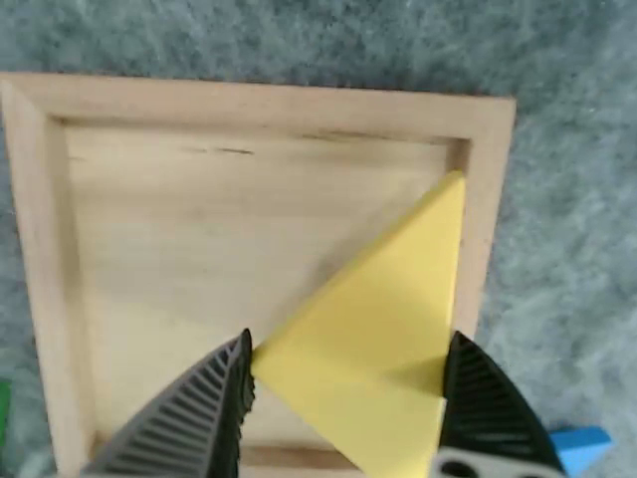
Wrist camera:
How far into the scene is the spot at column 280, row 430, counting from the camera (centimetres)?
=> 14.4cm
Tell me the distance from the viewpoint to the spot at column 234, row 111. Measure in centimetres.
=> 10.0cm
Which is farther out, the spot at column 550, row 454 or the spot at column 276, row 317?
=> the spot at column 276, row 317
How far apart, point to point, are the spot at column 280, row 430 and the spot at column 21, row 364 (centimetres)?
=> 8.0cm
How far away does the spot at column 544, row 35 sit from the point where this was shot (centimetres)?
=> 10.2cm
Find the distance between the spot at column 566, row 323 and the camera. Measure in centimetres.
=> 13.5cm
